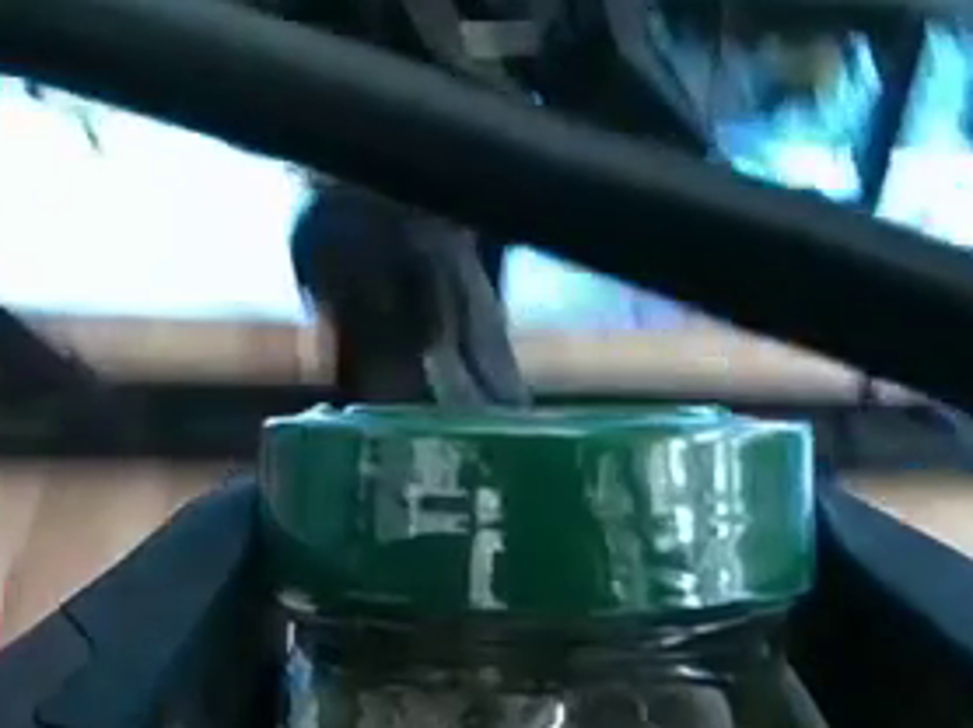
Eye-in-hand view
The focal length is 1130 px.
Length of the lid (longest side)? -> ~4 cm
